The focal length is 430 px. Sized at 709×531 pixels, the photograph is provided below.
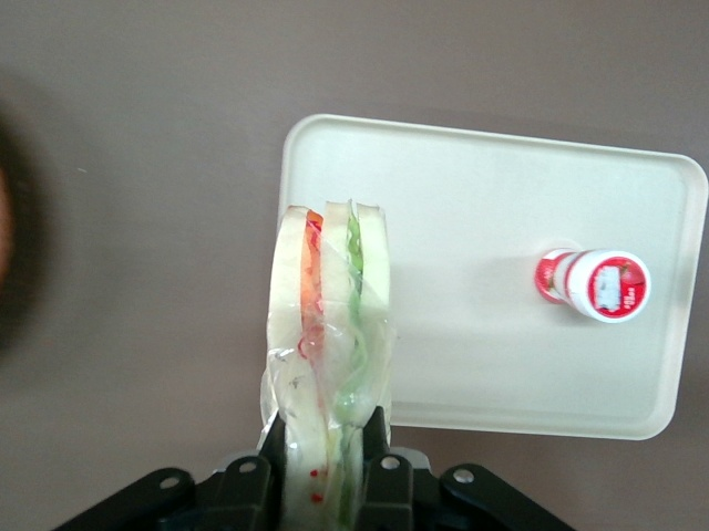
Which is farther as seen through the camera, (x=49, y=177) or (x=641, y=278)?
(x=49, y=177)

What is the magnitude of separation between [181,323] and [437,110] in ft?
0.956

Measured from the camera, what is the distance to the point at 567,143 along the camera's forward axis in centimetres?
37.0

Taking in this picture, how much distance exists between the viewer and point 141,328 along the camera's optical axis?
1.230 ft

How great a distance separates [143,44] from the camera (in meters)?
0.357

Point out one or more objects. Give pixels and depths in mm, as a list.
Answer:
- sandwich [329, 343]: 150 mm

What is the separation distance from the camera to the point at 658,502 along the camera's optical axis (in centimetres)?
41.4

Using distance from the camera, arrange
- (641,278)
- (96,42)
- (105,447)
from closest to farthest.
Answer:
(641,278)
(96,42)
(105,447)

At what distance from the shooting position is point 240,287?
37.6cm

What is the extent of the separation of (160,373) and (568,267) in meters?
0.355

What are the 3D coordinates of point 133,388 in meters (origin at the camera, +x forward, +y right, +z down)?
(0.379, -0.199, 0.104)

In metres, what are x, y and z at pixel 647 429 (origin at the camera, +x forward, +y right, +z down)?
(0.406, 0.276, 0.150)

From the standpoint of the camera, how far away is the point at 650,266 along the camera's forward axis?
1.290ft

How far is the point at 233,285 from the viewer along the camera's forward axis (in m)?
0.376

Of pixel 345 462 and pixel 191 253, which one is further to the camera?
pixel 191 253

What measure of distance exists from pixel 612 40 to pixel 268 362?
0.415 m

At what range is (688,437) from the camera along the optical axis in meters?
0.410

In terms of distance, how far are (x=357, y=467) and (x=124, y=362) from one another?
325 mm
